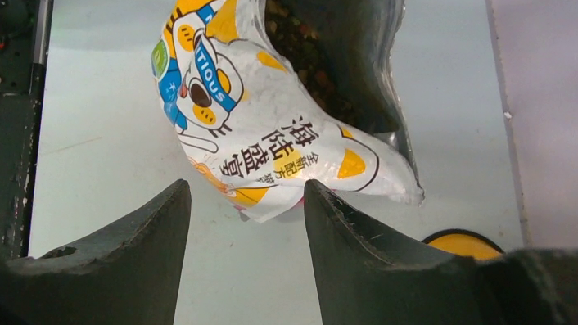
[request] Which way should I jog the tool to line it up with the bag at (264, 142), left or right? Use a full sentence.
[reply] Compared with the jaws, the bag at (264, 142) is off to the right.
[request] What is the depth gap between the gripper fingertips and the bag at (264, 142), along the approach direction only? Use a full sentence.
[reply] The forward offset of the bag at (264, 142) from the gripper's fingertips along the tool axis is 10.0 cm.
